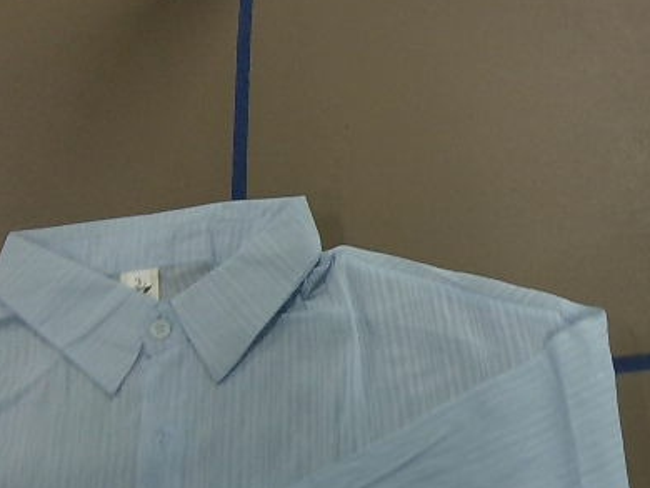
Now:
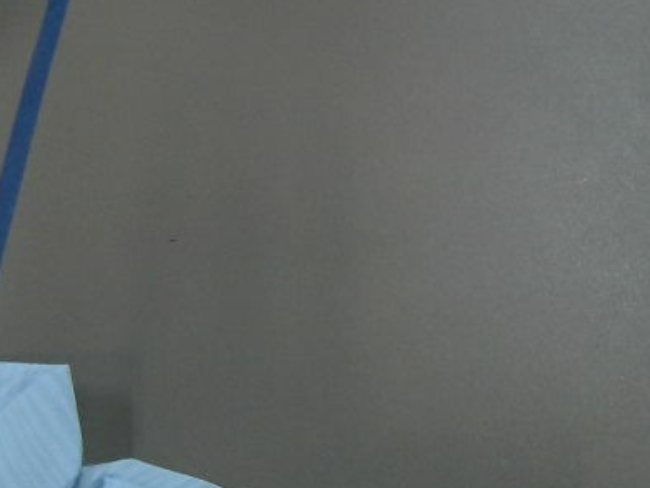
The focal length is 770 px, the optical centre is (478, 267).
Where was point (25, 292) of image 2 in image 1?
[267, 163]
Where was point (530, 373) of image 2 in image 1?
[568, 185]
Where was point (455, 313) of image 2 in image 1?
[521, 155]
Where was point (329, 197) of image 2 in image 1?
[437, 95]
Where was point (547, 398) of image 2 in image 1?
[578, 197]
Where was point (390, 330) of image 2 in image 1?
[484, 167]
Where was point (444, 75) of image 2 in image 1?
[500, 15]
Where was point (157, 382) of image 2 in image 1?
[353, 205]
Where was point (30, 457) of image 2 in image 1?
[290, 248]
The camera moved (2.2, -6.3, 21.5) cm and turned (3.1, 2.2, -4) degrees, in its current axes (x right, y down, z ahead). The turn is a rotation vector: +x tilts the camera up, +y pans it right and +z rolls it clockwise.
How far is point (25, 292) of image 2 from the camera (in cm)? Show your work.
Match in image 1: (267, 163)
Lens distortion: small
Without the rotation = (267, 163) rotated by (-3.1, -2.2, 4) degrees = (243, 189)
Parallax in x = 243 - 25 = 218 px
Pixels from centre = 243 - 478 = -235 px
Depth = (focal length * move right - pixels from centre * move ahead) / parallax = (770 * 2.2 - (-235) * 21.5) / 218 = (1694 - (-5052.5)) / 218 = 6746.5 / 218 = 30.9 cm
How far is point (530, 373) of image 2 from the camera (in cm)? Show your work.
Match in image 1: (568, 185)
Lens distortion: small
Without the rotation = (568, 185) rotated by (-3.1, -2.2, 4) degrees = (542, 233)
Parallax in y = 233 - 373 = -140 px
Pixels from centre = 233 - 267 = -34 px
Depth = (focal length * move down - pixels from centre * move ahead) / parallax = (770 * (-6.3) - (-34) * 21.5) / (-140) = (-4851 - (-731)) / (-140) = -4120 / (-140) = 29.4 cm
